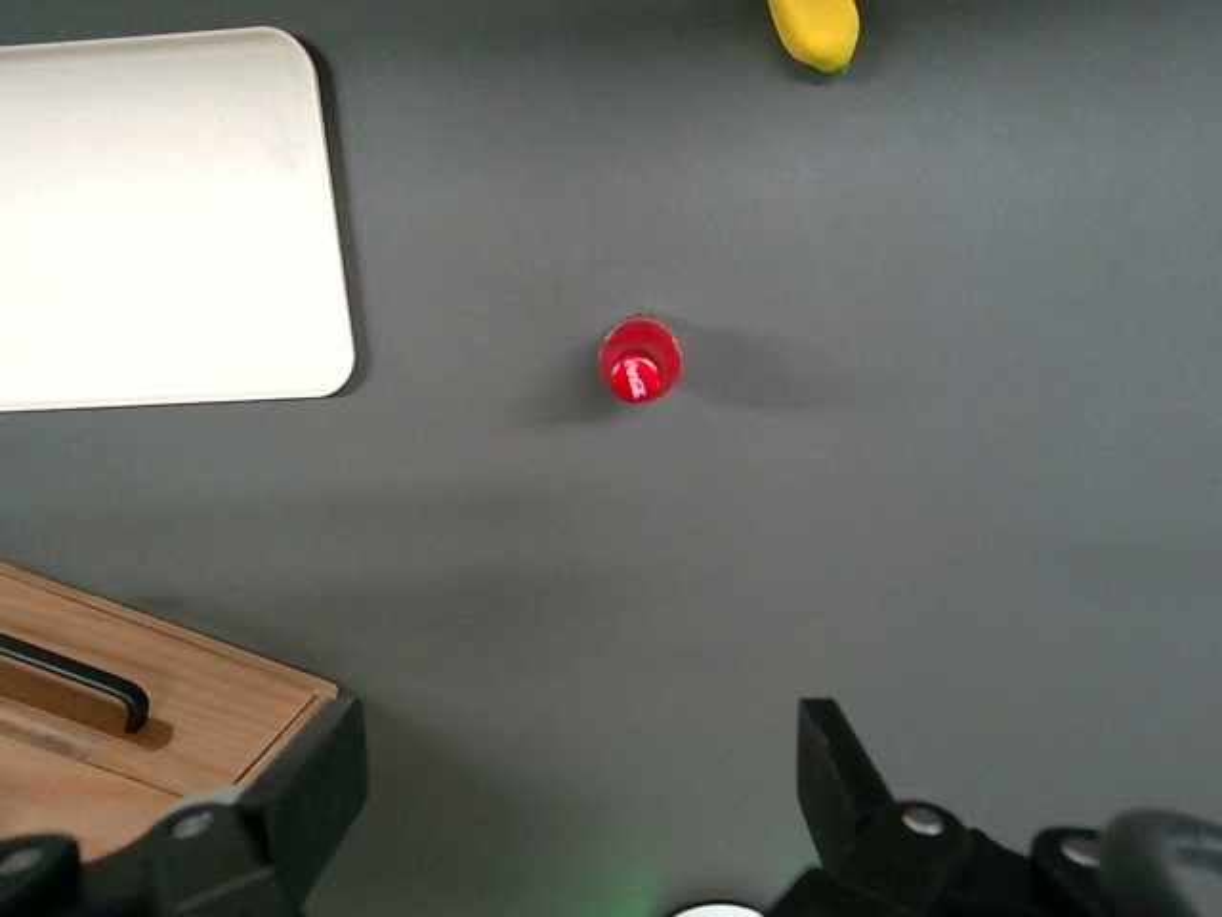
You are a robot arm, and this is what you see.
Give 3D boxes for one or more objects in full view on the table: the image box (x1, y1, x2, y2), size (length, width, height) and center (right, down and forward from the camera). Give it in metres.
- red bottle: [600, 315, 682, 403], [0.044, 0.044, 0.155], [0.021, -0.072, 0.489] m

